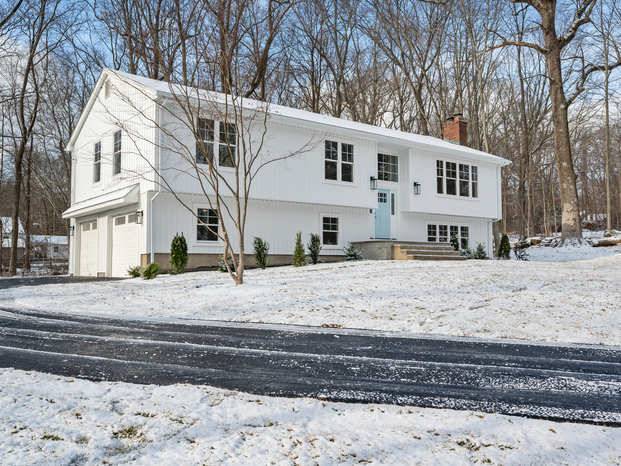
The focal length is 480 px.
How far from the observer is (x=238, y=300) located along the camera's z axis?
8.81m

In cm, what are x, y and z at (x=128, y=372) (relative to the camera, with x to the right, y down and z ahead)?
(-155, 119, 408)

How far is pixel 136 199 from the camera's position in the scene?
14.7 m

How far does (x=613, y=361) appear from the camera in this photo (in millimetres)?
4865

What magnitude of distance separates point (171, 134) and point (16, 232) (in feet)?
46.5

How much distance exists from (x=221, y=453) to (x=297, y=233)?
14028mm

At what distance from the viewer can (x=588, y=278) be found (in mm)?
10776

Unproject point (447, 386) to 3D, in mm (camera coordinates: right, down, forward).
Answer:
(1087, 1220, 3802)

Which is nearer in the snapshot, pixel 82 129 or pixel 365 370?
pixel 365 370

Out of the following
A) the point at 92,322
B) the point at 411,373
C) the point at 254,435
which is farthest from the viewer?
the point at 92,322

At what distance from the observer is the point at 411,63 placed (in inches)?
1121

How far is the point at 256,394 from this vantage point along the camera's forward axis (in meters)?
3.48

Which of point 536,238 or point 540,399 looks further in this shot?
point 536,238

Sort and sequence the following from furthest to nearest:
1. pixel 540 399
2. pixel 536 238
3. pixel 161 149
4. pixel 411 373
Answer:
pixel 536 238
pixel 161 149
pixel 411 373
pixel 540 399

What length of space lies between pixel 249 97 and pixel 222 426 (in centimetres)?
2302

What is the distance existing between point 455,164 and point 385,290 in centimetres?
1309

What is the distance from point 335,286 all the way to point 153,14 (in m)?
21.1

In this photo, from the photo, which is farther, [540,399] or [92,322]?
[92,322]

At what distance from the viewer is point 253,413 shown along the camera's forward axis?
119 inches

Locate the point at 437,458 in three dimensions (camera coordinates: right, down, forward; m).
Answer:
(0.64, 1.14, 2.42)

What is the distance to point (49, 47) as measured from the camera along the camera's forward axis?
2396 cm

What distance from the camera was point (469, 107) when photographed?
95.4 feet

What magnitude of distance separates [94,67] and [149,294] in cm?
2228
